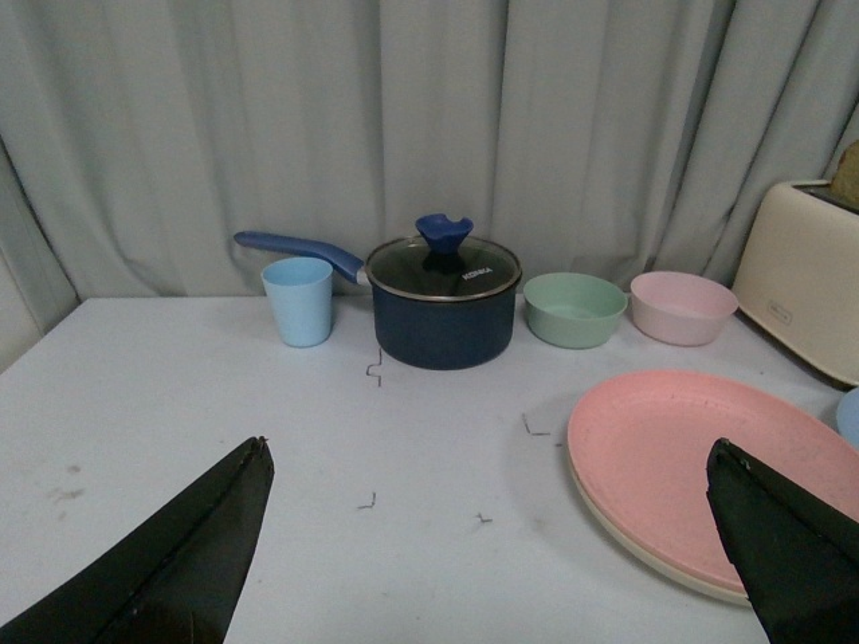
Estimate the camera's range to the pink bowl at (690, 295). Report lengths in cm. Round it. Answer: That's 67 cm.
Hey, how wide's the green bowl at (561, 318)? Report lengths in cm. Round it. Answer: roughly 11 cm
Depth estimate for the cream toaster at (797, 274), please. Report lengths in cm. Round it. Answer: It's 57 cm away.
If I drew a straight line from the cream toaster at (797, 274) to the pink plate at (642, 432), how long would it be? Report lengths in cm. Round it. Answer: ~28 cm
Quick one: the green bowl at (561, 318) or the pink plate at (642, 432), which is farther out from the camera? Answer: The green bowl is the farther one.
